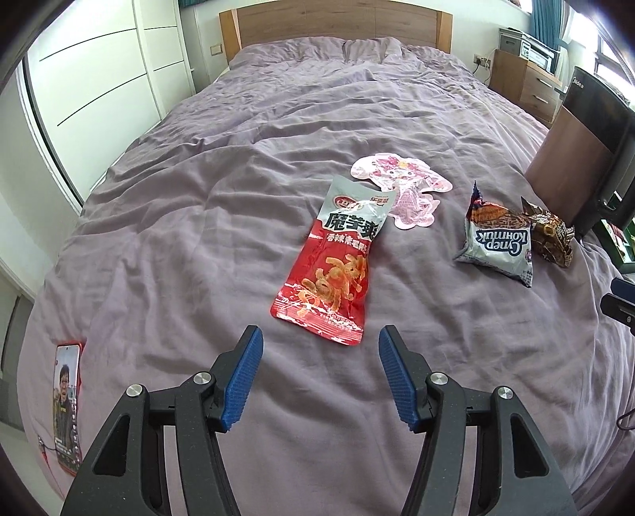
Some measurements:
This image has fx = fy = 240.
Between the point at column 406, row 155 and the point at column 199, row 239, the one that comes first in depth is the point at column 199, row 239.
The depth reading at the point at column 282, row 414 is 13 cm.
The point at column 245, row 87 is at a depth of 54 cm.
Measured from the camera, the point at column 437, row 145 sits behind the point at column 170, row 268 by 8 cm.
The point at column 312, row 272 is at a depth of 18 cm.
